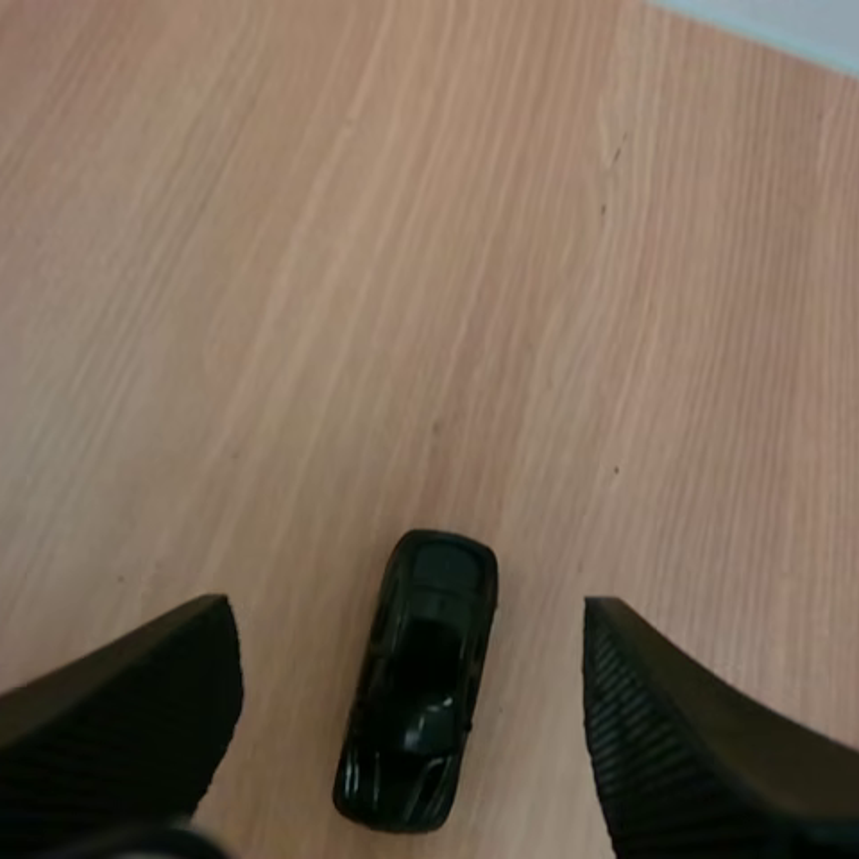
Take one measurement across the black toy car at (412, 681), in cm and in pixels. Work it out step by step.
True size ≈ 2.7 cm
Edge pixels: (362, 669), (477, 697)
Size in pixels = √((477 - 362)² + (697 - 669)²) = 118 px
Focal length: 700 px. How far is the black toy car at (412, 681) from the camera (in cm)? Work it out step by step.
Depth = focal length · true size / size in pixels = 700 · 2.7 / 118 = 16.0 cm
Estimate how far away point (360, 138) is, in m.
0.22
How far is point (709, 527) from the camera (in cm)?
20.1
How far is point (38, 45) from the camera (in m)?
0.21
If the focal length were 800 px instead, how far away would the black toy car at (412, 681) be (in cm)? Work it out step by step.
Depth = focal length · true size / size in pixels = 800 · 2.7 / 118 = 18.3 cm
